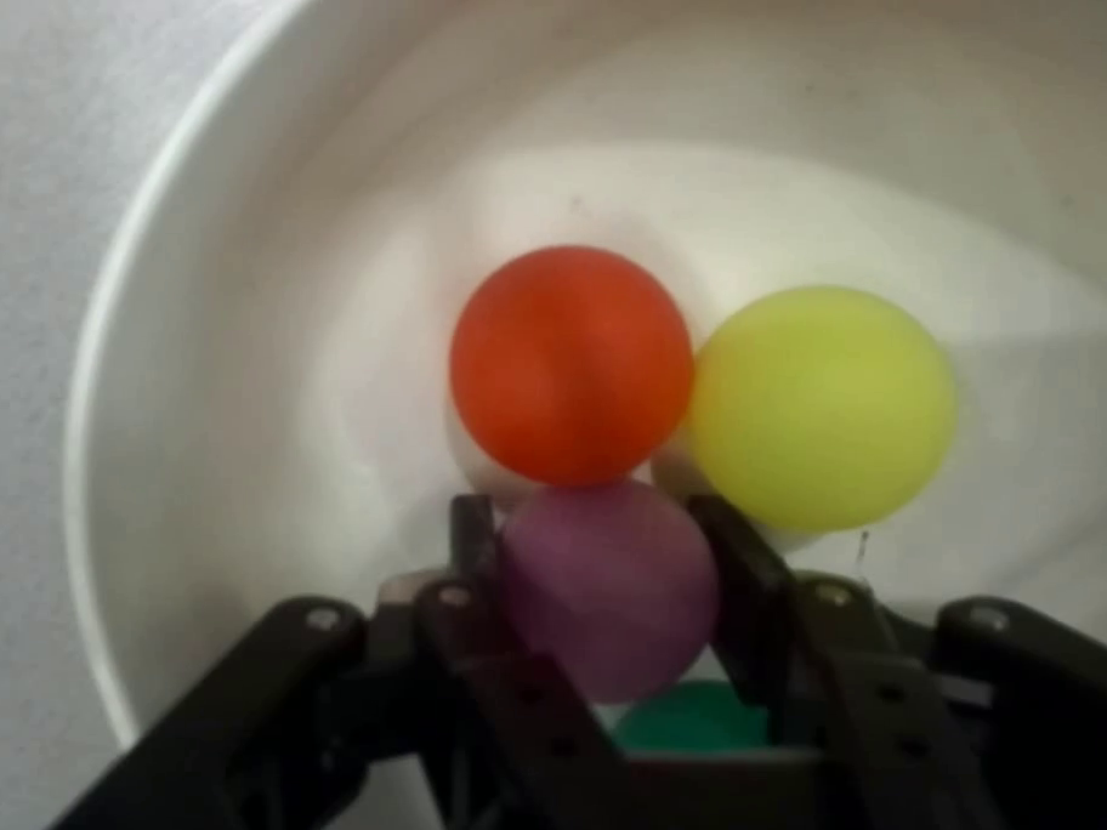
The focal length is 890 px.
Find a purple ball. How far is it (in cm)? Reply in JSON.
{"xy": [612, 595], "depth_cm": 13.7}
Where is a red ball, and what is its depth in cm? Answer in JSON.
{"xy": [571, 365], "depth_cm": 13.8}
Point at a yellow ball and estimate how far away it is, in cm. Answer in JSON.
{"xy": [824, 408], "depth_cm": 13.3}
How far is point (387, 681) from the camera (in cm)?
11.7
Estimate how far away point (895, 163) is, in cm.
14.3
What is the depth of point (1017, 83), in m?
0.13
